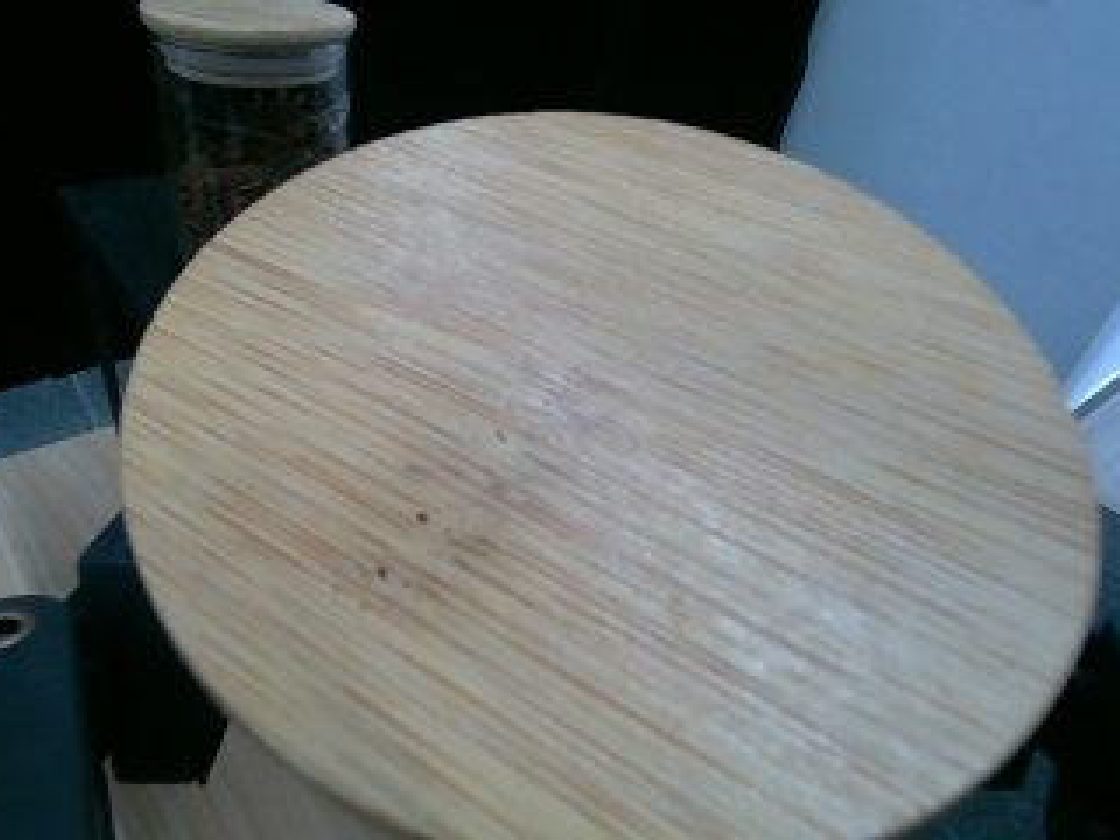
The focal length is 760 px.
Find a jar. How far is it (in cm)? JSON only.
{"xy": [250, 54], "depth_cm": 23.5}
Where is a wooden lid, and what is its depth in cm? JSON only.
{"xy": [610, 320], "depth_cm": 8.1}
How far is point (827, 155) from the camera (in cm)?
162.2
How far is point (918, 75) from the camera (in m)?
1.44
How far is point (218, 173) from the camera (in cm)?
25.8
